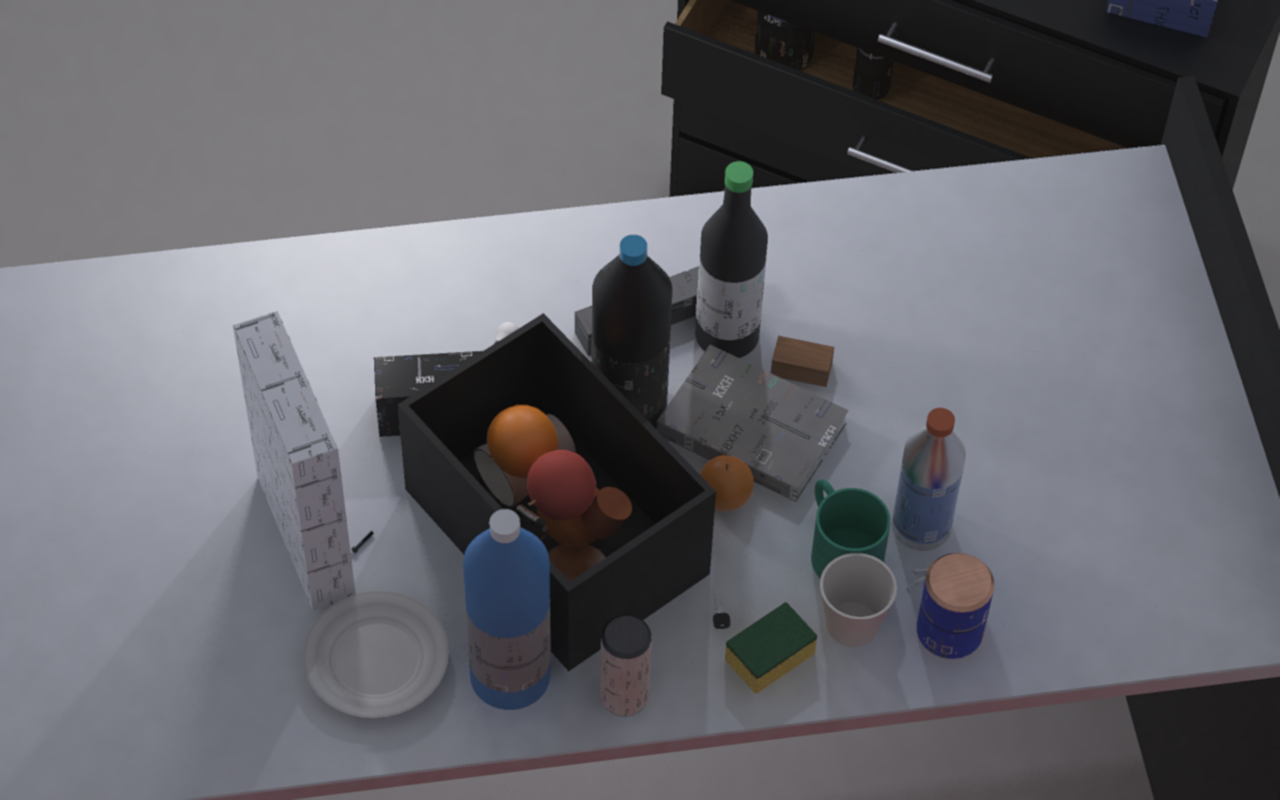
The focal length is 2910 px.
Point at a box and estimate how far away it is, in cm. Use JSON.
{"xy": [295, 459], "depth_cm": 296.1}
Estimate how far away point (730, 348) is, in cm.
338.5
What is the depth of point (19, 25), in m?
4.76
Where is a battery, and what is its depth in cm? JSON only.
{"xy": [532, 518], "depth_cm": 317.5}
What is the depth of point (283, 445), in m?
2.97
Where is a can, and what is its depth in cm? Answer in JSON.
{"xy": [955, 605], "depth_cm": 309.3}
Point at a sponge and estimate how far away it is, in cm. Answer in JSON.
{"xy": [770, 647], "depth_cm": 314.1}
